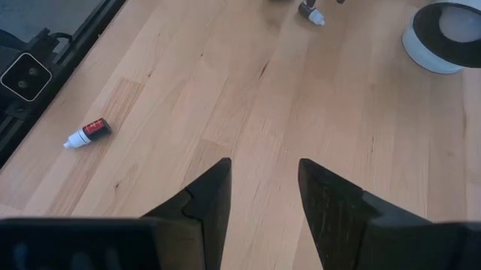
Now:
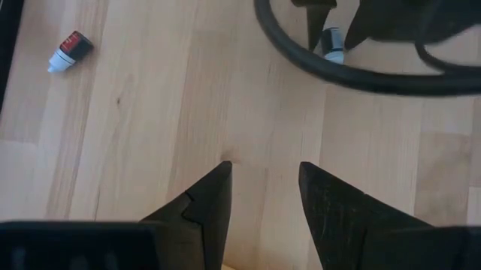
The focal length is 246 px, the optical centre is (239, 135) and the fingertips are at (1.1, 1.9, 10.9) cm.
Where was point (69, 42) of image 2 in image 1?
[93, 126]
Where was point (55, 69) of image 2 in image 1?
[71, 145]
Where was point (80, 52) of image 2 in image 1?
[97, 135]
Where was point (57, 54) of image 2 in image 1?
[78, 133]
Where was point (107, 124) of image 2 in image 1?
[99, 205]
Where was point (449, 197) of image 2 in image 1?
out of view
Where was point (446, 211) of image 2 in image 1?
out of view
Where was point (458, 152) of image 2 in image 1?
out of view
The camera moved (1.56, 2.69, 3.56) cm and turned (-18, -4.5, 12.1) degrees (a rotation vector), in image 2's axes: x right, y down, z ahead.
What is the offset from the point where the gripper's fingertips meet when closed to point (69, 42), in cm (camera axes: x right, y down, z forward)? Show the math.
Same point in image 1: (93, 126)
Lens distortion: small
Corrected for the turn = (93, 126) rotated by (18, 4.5, -12.1) degrees = (106, 78)
Shift in x = 106 - 69 = 37 px
Pixels from centre = 106 - 239 = -133 px
Depth = (focal length * move right - pixels from centre * move ahead) / shift = (246 * 1.56 - (-133) * 3.56) / 37 = (383.76 - (-473.48)) / 37 = 857.24 / 37 = 23.2 cm
Right of the camera ~ -16.3 cm
Down from the camera ~ -8.9 cm
Offset = (right, down, depth) - fingertips = (-16.3, -8.9, 23.2) - (1.1, 1.9, 10.9) = (-17.4, -10.8, 12.3) cm
Would the fingertips close on that exact spot? no
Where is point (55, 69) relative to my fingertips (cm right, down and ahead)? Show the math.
Same point in image 1: (71, 145)
Lens distortion: small
Corrected for the turn = (71, 145) rotated by (18, 4.5, -12.1) degrees = (93, 101)
Shift in x = 93 - 55 = 38 px
Pixels from centre = 93 - 239 = -146 px
Depth = (focal length * move right - pixels from centre * move ahead) / shift = (246 * 1.56 - (-146) * 3.56) / 38 = (383.76 - (-519.76)) / 38 = 903.52 / 38 = 23.8 cm
Right of the camera ~ -18.1 cm
Down from the camera ~ -6.5 cm
Offset = (right, down, depth) - fingertips = (-18.1, -6.5, 23.8) - (1.1, 1.9, 10.9) = (-19.2, -8.4, 12.9) cm
Would the fingertips close on that exact spot? no
